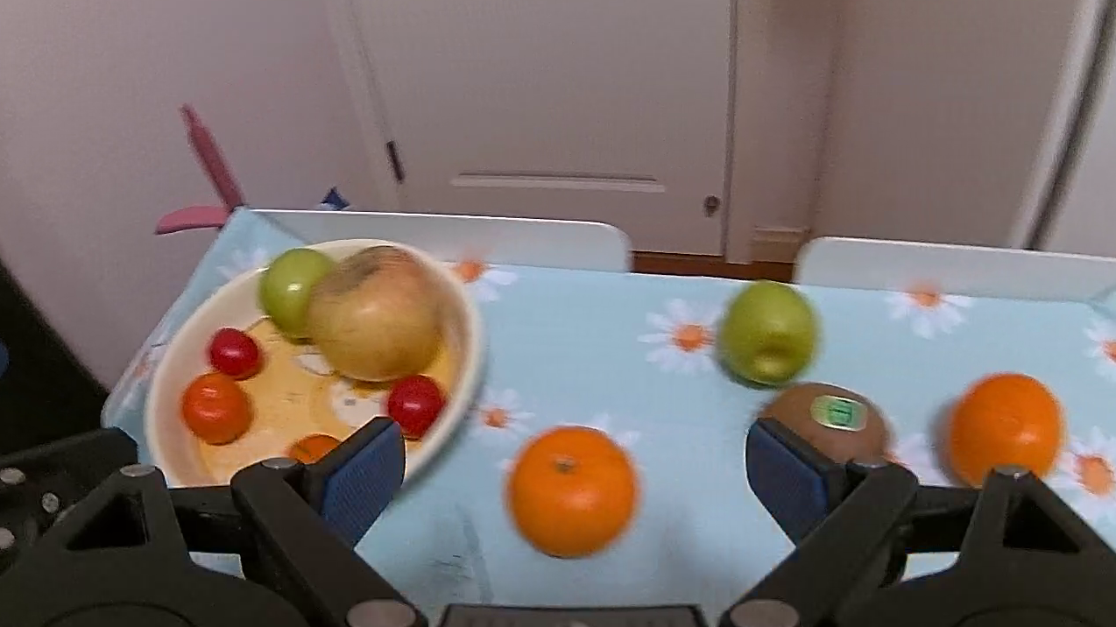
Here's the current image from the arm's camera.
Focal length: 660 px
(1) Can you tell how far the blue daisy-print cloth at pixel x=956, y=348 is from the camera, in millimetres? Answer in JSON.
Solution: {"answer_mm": 333}
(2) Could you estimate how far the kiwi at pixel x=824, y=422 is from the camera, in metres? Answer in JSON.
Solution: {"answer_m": 0.271}
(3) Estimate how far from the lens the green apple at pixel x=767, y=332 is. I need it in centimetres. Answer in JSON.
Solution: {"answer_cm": 30.7}
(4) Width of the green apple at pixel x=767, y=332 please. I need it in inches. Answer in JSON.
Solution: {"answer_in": 2.0}
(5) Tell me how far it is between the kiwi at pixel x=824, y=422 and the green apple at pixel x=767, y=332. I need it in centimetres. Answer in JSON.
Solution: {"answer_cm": 5.5}
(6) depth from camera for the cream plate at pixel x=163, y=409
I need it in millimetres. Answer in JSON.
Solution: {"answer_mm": 314}
